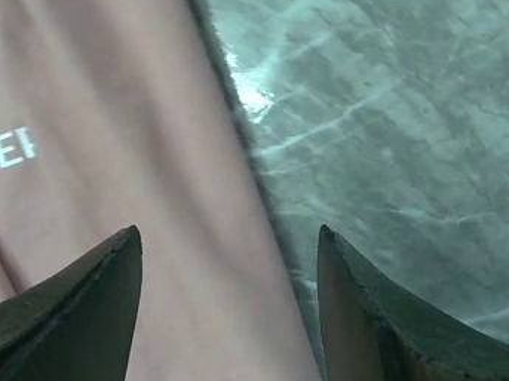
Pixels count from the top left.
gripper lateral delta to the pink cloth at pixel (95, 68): 4.9 cm left
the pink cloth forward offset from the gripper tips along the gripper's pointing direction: 7.9 cm
